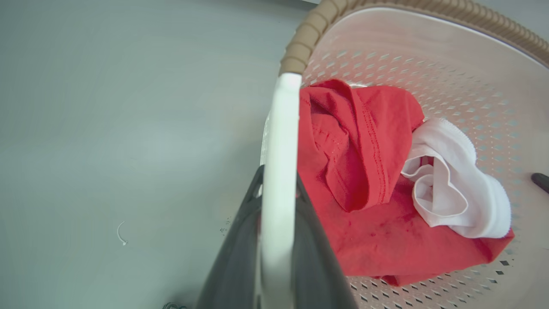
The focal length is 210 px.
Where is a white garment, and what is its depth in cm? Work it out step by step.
Position in the image: (460, 198)
Endpoints: (418, 211), (478, 169)
Size in pixels = sqrt((478 - 418)^2 + (211 - 169)^2) = 73 px
Physical size: about 6.1 cm
Distance from the camera = focal length * physical size / size in pixels = 210 * 6.1 / 73 = 17.5 cm
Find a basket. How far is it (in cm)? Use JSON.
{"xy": [441, 48], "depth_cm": 15.4}
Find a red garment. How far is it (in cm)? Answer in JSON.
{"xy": [359, 122], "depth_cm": 16.9}
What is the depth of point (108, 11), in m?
0.341
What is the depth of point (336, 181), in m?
0.175
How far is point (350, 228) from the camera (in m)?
0.174
